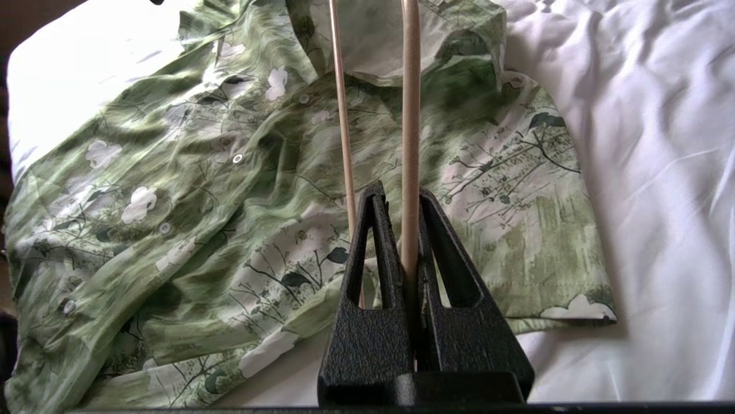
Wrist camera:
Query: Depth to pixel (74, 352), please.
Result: 0.319 m
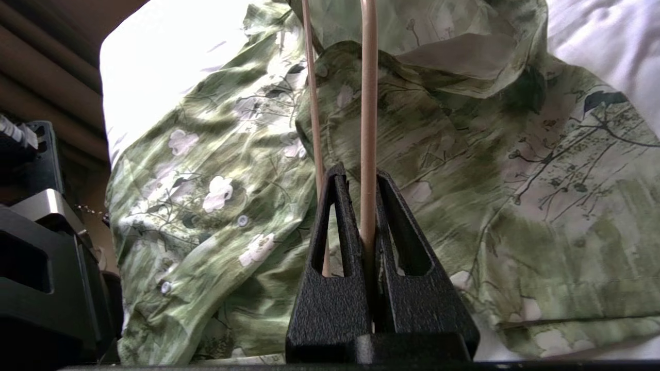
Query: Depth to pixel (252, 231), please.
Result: 0.362 m
